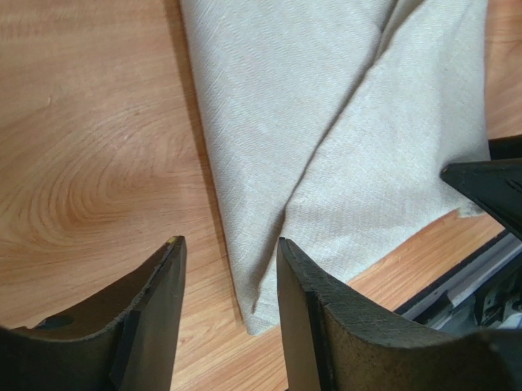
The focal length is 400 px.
Looking at the image, how far left or right of the fingertips is the cloth at (337, 55)? Use a full sentence. -> The TCP must translate sideways to align with the cloth at (337, 55), by 2.1 inches to the right.
From the tips of the fingers, how far forward along the approach axis is the cloth at (337, 55)? Use a full sentence. -> The gripper's remaining advance to be level with the cloth at (337, 55) is 4.3 inches.
